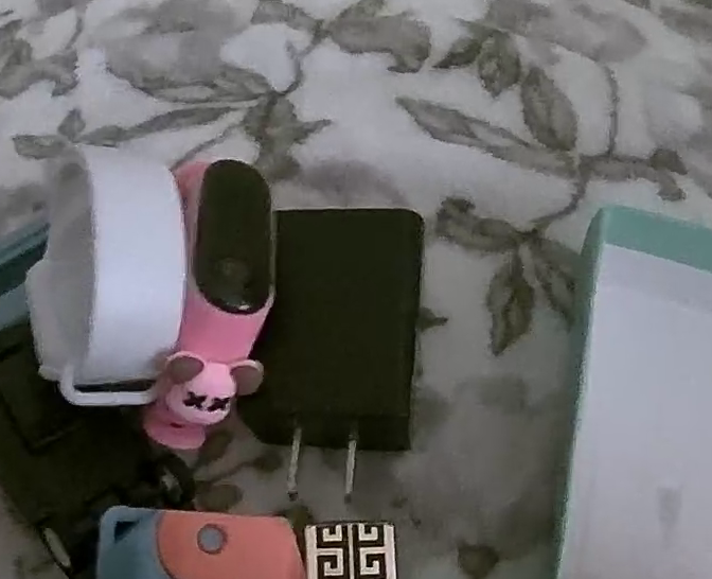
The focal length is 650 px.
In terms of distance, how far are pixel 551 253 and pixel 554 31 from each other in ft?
0.376

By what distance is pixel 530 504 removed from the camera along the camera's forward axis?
14.5cm

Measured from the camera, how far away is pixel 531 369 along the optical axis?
164 millimetres

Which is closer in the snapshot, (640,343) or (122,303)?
(122,303)

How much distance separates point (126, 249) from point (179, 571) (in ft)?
0.198

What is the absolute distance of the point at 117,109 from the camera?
22.1 centimetres

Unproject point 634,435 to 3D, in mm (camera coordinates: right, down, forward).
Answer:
(71, 32, 151)

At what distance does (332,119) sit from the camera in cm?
21.0

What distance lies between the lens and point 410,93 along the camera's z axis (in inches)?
8.48

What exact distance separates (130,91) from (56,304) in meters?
0.119

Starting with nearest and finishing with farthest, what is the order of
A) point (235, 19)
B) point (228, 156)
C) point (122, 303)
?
1. point (122, 303)
2. point (228, 156)
3. point (235, 19)

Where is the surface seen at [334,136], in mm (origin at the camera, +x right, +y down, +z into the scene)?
(-5, -49, 205)

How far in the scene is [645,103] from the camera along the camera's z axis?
0.693 feet

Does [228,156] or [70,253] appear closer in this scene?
[70,253]

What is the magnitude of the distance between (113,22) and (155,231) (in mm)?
183

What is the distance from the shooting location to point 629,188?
0.195 m

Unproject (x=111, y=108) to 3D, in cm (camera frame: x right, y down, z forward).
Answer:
(-8.4, -7.0, 22.1)

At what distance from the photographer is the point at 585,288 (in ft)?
0.497

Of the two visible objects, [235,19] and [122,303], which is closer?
[122,303]

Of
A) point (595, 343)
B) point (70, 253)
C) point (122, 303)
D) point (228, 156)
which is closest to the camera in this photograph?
point (122, 303)

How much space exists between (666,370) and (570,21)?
0.157 meters

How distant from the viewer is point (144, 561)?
0.100 metres
